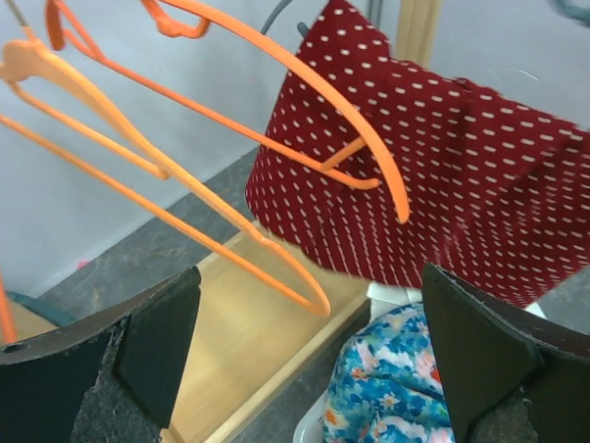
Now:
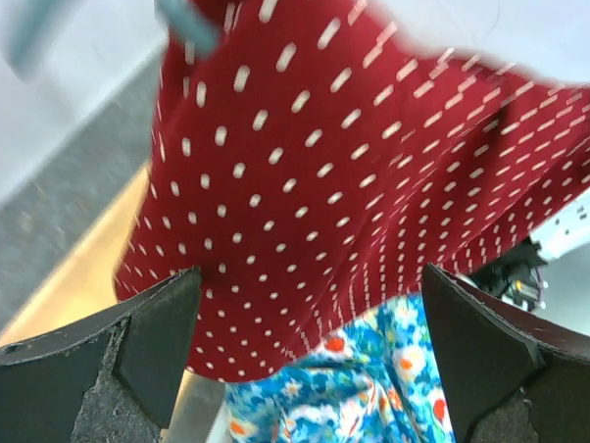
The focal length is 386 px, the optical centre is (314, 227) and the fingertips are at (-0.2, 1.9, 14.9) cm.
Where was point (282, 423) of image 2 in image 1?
[374, 424]
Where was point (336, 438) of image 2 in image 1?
out of view
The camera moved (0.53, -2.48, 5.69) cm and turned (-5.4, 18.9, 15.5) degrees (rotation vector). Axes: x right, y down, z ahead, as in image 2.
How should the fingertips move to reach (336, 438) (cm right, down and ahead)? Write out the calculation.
Same point in image 1: out of view, so can't triangulate
Estimated depth ≈ 33.3 cm
Right of the camera ≈ 2.0 cm
Down from the camera ≈ 18.5 cm
Offset = (right, down, depth) - fingertips = (2.0, 18.5, 33.3) - (-0.2, 1.9, 14.9) = (2.2, 16.6, 18.4) cm
Would closing now pinch that exact spot? no
